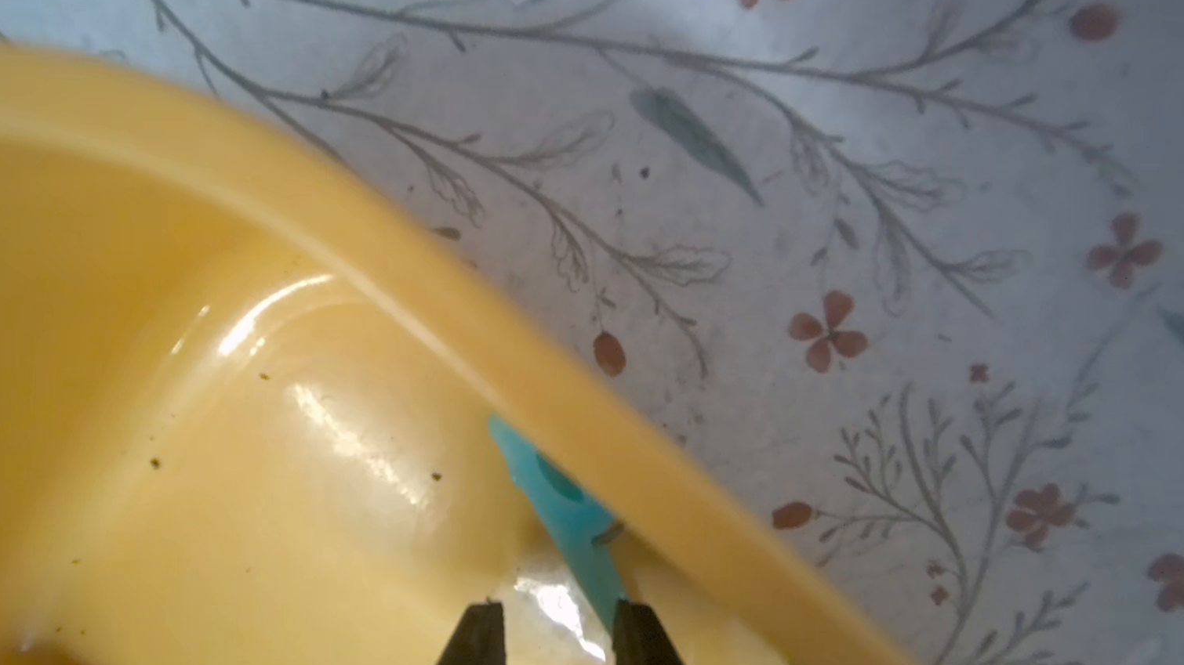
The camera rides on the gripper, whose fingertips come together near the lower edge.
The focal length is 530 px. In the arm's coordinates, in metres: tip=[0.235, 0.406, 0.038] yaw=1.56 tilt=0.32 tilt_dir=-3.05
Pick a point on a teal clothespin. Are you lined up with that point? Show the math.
Teal clothespin: at (563, 500)
Going straight down, the gripper lands at: (562, 590)
Error right in the picture ≈ 0.001 m
Error up in the picture ≈ 0.024 m
Picture right, in the arm's axes = (cos(yaw), sin(yaw)) = (cos(1.56), sin(1.56)) = (0.011, 1.000)
Picture up, in the arm's axes = (-sin(yaw), cos(yaw)) = (-1.000, 0.011)
Move = error right × picture right + error up × picture up = 0.001 × (0.011, 1.000) + 0.024 × (-1.000, 0.011) = (-0.024, 0.001) m
Target = tip + move = (0.235, 0.406) + (-0.024, 0.001) = (0.211, 0.407) m
Length of the move = √((-0.024)² + 0.001²) = 0.024 m
Lined up (within 0.02 m)? 0.024 ≥ 0.02, so no
